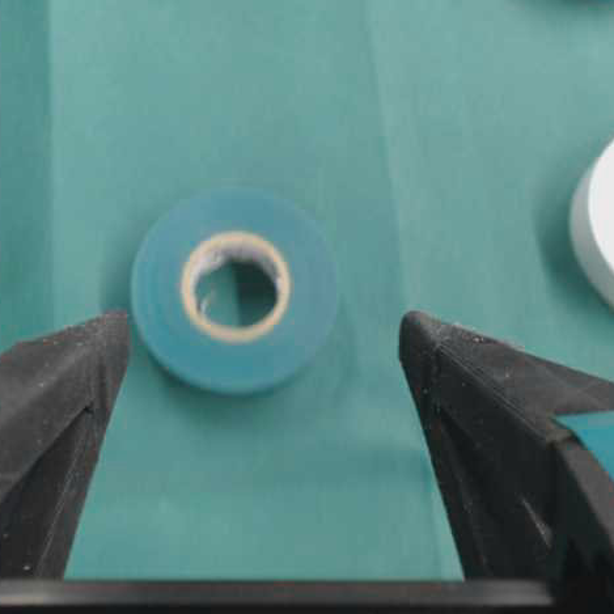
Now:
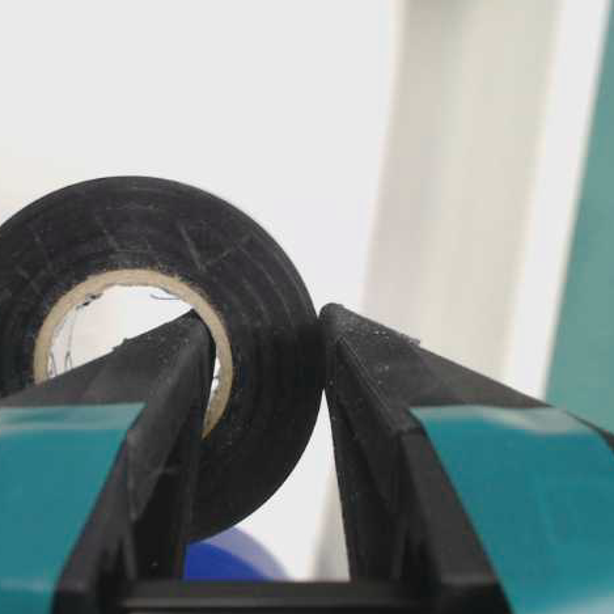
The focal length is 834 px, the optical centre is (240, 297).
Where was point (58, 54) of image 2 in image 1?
out of view
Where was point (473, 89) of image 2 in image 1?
out of view
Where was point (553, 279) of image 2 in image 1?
out of view
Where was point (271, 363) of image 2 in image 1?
moved
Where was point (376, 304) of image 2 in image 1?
out of view
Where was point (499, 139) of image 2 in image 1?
out of view
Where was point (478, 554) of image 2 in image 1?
on the gripper
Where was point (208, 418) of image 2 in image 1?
moved
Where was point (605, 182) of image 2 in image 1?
out of view
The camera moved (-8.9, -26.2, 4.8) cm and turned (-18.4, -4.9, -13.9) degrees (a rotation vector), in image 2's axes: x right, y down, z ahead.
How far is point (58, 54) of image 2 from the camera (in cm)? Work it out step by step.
Match in image 1: out of view, so can't triangulate
Depth ≈ 23.0 cm
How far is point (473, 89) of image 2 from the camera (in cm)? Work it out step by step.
Match in image 1: out of view, so can't triangulate
Depth ≈ 21.7 cm
